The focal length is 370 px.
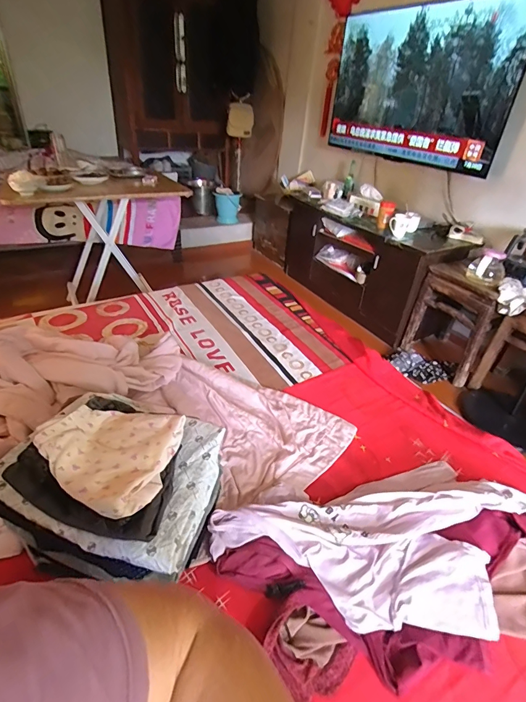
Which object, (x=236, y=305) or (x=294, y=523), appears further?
(x=236, y=305)

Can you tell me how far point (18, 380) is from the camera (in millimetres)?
918

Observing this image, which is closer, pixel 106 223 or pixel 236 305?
pixel 236 305

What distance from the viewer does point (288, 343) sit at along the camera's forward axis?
1.277 meters

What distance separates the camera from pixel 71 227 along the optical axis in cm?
247.6

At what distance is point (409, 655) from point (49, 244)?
8.997 feet

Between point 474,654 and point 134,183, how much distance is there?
7.610ft

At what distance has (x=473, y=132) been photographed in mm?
2079

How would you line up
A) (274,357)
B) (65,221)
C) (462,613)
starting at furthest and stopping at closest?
1. (65,221)
2. (274,357)
3. (462,613)

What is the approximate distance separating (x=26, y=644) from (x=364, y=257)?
98.96 inches

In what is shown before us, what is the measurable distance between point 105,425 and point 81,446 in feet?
0.170

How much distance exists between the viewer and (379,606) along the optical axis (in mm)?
592

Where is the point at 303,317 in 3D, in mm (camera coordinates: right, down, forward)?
(158, -129, 1467)

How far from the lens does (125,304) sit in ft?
4.526

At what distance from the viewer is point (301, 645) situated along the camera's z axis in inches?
22.04

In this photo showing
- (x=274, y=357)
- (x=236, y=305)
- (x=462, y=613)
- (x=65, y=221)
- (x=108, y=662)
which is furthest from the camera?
(x=65, y=221)

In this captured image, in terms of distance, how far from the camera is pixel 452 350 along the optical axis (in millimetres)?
2470

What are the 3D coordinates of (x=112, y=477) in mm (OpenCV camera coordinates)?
(-206, 173, 514)

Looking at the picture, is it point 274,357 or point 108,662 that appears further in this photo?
point 274,357

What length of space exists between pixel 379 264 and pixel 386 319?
1.140ft

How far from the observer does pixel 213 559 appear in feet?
2.118

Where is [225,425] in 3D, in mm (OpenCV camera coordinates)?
(-92, 184, 925)

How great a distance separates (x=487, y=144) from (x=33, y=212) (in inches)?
105.11
